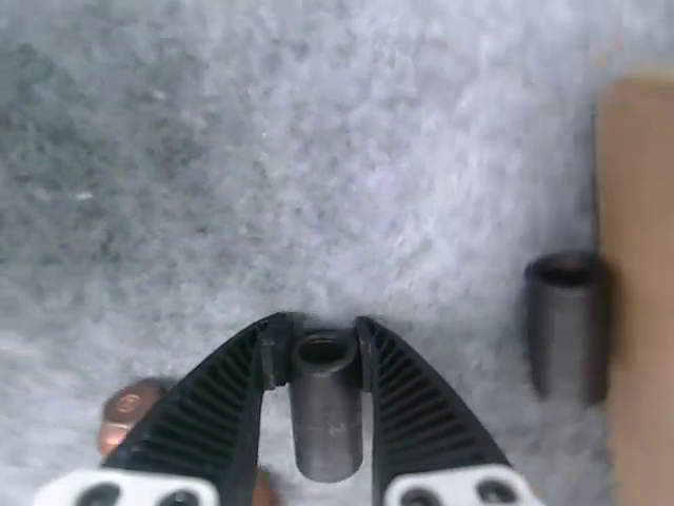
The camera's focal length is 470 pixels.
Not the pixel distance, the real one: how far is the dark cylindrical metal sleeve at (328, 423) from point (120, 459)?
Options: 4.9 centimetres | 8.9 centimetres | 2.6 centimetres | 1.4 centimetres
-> 4.9 centimetres
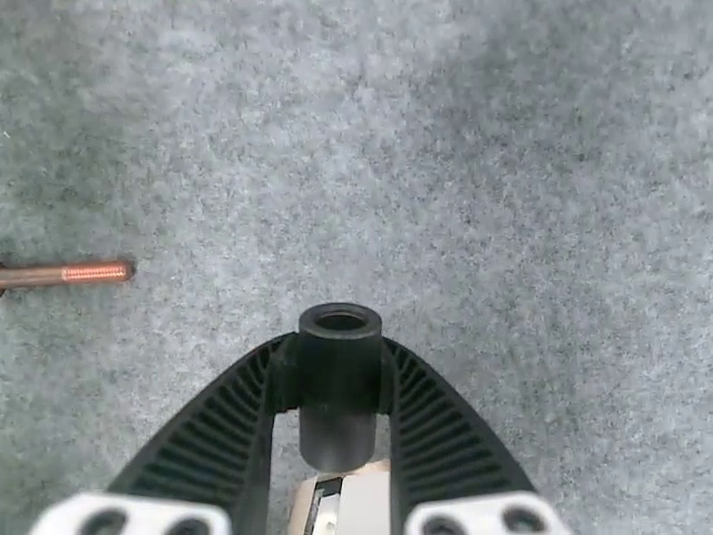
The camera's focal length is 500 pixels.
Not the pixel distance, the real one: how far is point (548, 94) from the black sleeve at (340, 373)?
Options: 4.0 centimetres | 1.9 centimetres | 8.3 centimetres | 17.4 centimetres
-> 17.4 centimetres
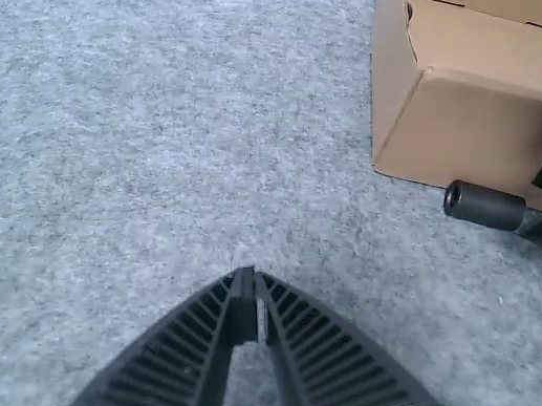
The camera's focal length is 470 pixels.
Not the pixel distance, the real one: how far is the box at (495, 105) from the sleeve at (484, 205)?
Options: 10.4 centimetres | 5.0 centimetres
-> 5.0 centimetres
